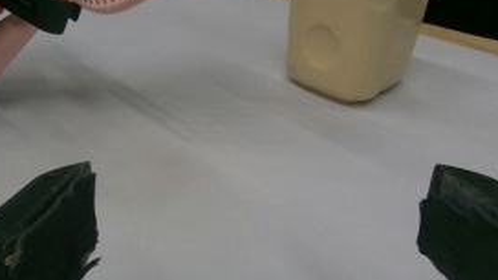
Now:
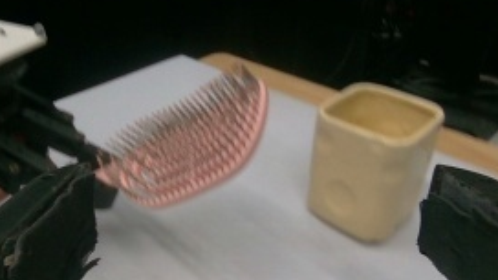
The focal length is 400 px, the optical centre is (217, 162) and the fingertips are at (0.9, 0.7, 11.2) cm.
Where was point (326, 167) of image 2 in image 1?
[305, 10]
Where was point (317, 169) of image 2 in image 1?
[296, 15]
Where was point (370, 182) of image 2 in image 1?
[356, 14]
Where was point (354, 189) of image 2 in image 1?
[336, 31]
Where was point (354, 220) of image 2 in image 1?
[337, 75]
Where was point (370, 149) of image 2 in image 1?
out of view
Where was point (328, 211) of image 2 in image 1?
[308, 68]
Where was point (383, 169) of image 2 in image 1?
out of view
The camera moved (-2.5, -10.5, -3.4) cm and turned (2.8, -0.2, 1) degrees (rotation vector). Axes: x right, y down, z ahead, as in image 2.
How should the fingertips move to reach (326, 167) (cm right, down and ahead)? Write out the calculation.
Match in image 1: (305, 10)
Lens distortion: small
Without the rotation = (305, 10) rotated by (-2.8, 0.2, -1) degrees = (302, 30)
Parallax in y = 30 - 167 = -137 px
Pixels from centre = 30 - 162 = -132 px
Depth = (focal length * move down - pixels from centre * move ahead) / parallax = (400 * (-10.5) - (-132) * (-3.4)) / (-137) = (-4200 - 448.8) / (-137) = -4648.8 / (-137) = 33.9 cm
Right of the camera = (x - centre x) * depth / focal length = (326 - 217) * 33.9 / 400 = 9.2 cm
Down from the camera = (y - centre y) * depth / focal length = (167 - 162) * 33.9 / 400 = 0.4 cm
Offset = (right, down, depth) - fingertips = (9.2, 0.4, 33.9) - (0.9, 0.7, 11.2) = (8.3, -0.3, 22.7) cm
Between the fingers? no
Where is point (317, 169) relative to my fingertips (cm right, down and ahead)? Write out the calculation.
Match in image 1: (296, 15)
Lens distortion: small
Without the rotation = (296, 15) rotated by (-2.8, 0.2, -1) degrees = (294, 35)
Parallax in y = 35 - 169 = -134 px
Pixels from centre = 35 - 162 = -127 px
Depth = (focal length * move down - pixels from centre * move ahead) / parallax = (400 * (-10.5) - (-127) * (-3.4)) / (-134) = (-4200 - 431.8) / (-134) = -4631.8 / (-134) = 34.6 cm
Right of the camera = (x - centre x) * depth / focal length = (317 - 217) * 34.6 / 400 = 8.7 cm
Down from the camera = (y - centre y) * depth / focal length = (169 - 162) * 34.6 / 400 = 0.6 cm
Offset = (right, down, depth) - fingertips = (8.7, 0.6, 34.6) - (0.9, 0.7, 11.2) = (7.8, -0.1, 23.4) cm
Between the fingers? no
